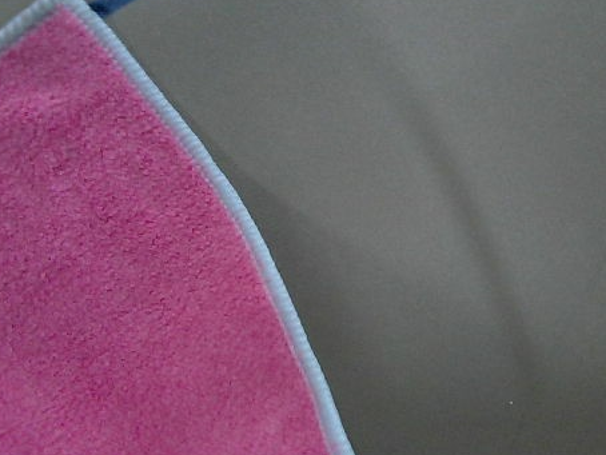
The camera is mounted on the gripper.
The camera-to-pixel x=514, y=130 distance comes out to 8.6 in.
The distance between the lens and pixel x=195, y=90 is 8.8 in.
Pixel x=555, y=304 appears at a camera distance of 8.8 in.
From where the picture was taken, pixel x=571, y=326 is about 8.9 in away.
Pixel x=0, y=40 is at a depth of 8.9 in.
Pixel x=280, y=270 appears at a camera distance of 9.0 in.
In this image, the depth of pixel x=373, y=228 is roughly 8.9 in.
